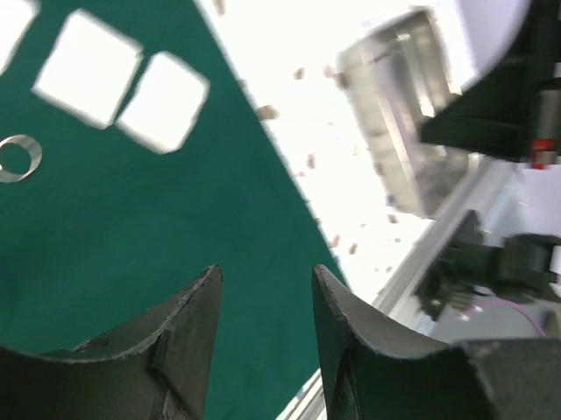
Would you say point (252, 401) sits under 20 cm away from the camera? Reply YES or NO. NO
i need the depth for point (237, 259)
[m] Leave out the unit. 0.318
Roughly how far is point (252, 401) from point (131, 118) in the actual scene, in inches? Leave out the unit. 10.9
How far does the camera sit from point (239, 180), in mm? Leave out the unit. 318
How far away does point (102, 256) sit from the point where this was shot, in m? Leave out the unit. 0.251
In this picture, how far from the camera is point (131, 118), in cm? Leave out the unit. 26.1
